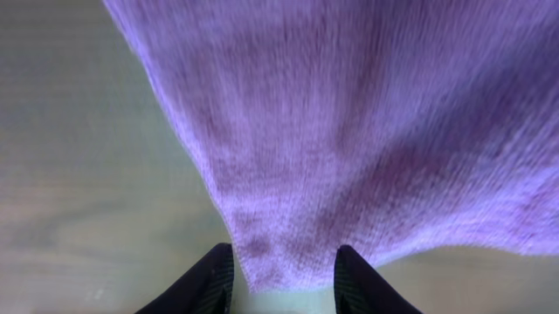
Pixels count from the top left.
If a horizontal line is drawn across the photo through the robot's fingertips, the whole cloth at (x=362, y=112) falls above it.
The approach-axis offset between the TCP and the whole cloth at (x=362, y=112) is 0.020 metres.
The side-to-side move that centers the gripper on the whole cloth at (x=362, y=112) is 0.027 metres to the right.
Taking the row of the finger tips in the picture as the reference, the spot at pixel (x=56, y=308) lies below it.
